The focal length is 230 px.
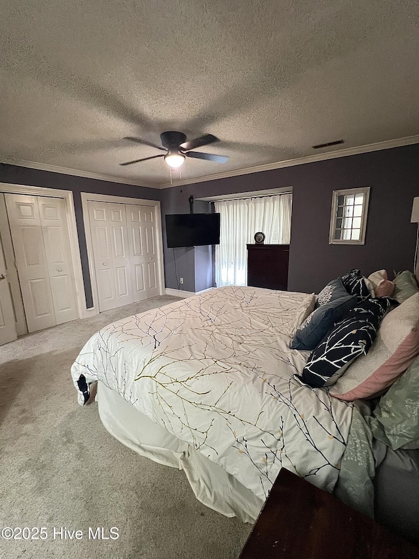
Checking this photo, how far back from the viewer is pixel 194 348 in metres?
1.52

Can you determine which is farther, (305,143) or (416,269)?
(305,143)

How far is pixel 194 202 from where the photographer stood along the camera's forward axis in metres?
4.83

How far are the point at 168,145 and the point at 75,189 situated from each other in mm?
2286

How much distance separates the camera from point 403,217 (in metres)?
2.83

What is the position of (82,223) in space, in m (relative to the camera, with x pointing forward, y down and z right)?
(3.96, -0.95, -2.16)

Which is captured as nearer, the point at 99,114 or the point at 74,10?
the point at 74,10

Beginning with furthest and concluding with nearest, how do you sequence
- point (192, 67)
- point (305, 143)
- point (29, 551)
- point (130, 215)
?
point (130, 215) > point (305, 143) > point (192, 67) > point (29, 551)

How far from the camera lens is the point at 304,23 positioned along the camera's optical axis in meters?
1.21

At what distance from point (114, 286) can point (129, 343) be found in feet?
10.7

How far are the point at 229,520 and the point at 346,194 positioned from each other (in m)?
3.57

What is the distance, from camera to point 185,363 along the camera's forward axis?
4.48 ft

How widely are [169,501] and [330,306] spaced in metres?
1.44

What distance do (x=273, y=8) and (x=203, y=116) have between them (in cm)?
108

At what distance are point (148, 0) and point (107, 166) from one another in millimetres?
2881

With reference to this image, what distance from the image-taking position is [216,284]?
5590 millimetres

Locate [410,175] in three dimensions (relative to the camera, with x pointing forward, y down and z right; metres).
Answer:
(2.74, -1.22, 2.36)

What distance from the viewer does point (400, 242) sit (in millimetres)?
2883

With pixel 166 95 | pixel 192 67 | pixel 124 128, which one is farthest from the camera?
pixel 124 128

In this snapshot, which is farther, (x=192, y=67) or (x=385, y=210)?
(x=385, y=210)

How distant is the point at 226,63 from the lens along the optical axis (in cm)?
148

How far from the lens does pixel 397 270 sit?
115 inches

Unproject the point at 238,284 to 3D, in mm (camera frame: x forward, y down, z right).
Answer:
(5152, 101, 642)
